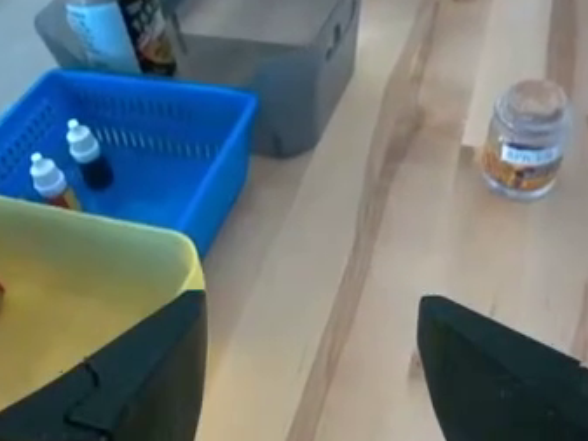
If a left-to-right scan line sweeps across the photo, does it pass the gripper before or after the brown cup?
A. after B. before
A. after
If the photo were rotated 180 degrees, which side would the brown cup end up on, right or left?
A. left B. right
B. right
